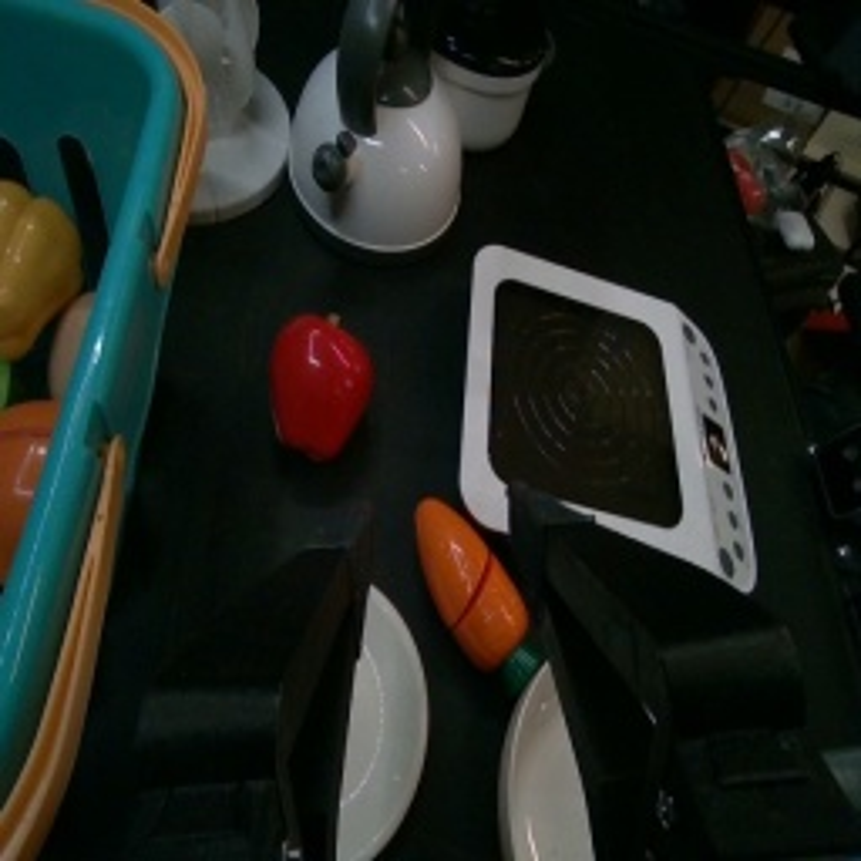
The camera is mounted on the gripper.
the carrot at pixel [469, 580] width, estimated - 31 millimetres
